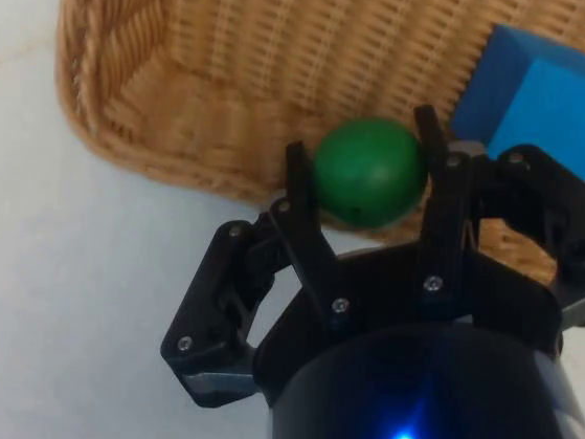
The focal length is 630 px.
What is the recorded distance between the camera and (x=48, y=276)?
37.6cm

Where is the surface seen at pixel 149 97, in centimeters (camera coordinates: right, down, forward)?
(-6.3, -5.3, 28.3)

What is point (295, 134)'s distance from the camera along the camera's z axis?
303 millimetres

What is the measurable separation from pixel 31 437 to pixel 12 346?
0.286ft

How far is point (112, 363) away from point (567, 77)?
315mm

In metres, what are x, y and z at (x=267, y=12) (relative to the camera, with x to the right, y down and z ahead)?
(-0.011, -0.093, 0.290)

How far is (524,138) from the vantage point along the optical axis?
26.5 cm

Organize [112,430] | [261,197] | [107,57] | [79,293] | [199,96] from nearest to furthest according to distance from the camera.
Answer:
[107,57] < [261,197] < [199,96] < [79,293] < [112,430]

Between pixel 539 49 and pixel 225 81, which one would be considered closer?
pixel 539 49

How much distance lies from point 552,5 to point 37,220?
28.3 centimetres

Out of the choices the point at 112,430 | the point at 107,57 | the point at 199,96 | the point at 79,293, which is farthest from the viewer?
the point at 112,430

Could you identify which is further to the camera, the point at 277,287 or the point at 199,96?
the point at 277,287

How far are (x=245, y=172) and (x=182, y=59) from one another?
0.066 m

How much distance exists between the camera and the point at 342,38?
0.971ft

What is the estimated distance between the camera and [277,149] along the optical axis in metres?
0.292

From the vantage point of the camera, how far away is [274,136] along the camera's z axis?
297 mm

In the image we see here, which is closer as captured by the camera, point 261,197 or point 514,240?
point 261,197

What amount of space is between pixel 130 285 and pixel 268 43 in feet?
0.561

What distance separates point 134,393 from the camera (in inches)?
16.92

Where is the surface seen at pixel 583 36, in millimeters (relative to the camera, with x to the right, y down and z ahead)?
(132, -83, 296)

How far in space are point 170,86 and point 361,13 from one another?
0.304 feet

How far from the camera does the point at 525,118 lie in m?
0.260

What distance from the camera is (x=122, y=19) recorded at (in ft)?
0.831
